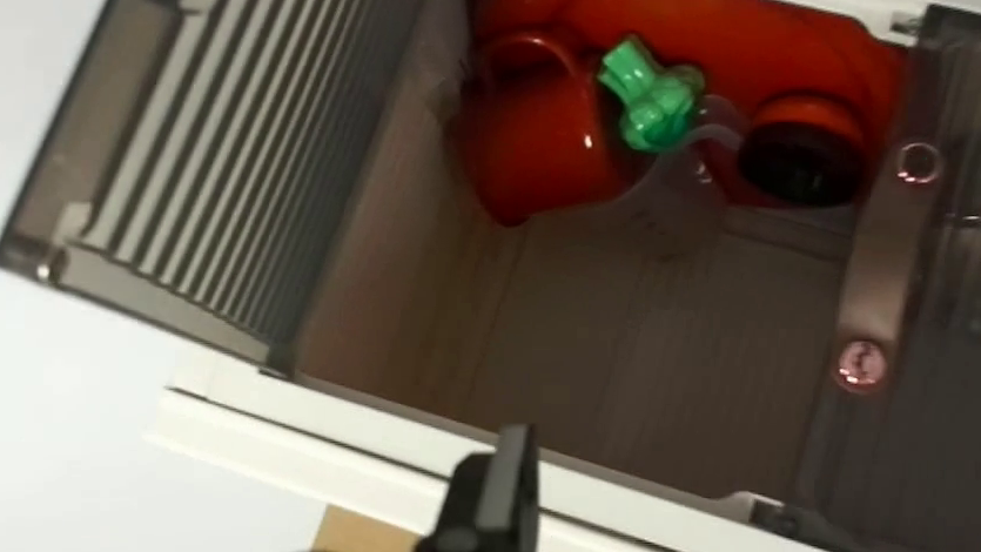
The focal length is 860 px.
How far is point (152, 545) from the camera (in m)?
0.618
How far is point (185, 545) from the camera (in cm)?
61.6
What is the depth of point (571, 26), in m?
0.447
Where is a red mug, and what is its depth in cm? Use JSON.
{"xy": [546, 159], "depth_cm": 47.3}
